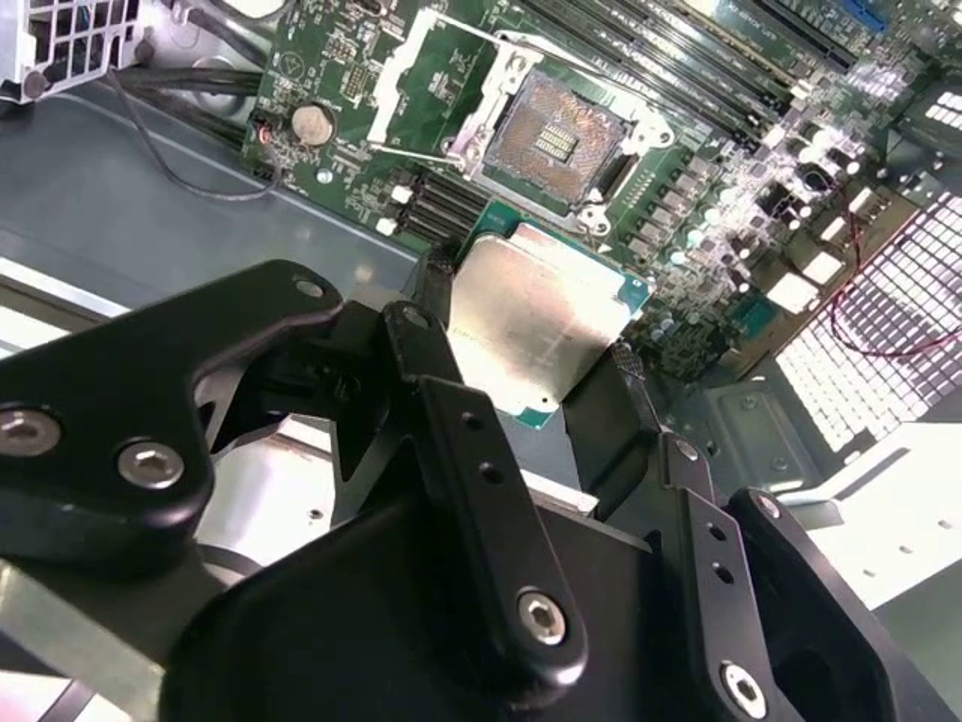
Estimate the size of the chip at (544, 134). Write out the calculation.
Real span: about 5.8 cm
Endpoints: (505, 115), (606, 165)
Span in pixels = sqrt((606 - 505)^2 + (165 - 115)^2) = 113 px
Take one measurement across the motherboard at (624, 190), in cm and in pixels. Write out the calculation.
Real span: about 30.3 cm
Endpoints: (293, 190), (875, 190)
Span in pixels = 875 - 293 = 582 px
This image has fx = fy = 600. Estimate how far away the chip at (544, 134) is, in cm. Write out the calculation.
Distance from the camera = focal length * real span / span in pixels = 600 * 5.8 / 113 = 30.8 cm
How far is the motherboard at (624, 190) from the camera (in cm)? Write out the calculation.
Distance from the camera = focal length * real span / span in pixels = 600 * 30.3 / 582 = 31.2 cm
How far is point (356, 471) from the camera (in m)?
0.105
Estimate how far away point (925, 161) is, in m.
0.289
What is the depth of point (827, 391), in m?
0.291
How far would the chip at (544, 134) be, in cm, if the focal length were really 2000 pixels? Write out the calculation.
Distance from the camera = focal length * real span / span in pixels = 2000 * 5.8 / 113 = 102.7 cm
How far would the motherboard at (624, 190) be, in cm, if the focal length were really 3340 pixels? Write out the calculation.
Distance from the camera = focal length * real span / span in pixels = 3340 * 30.3 / 582 = 173.9 cm
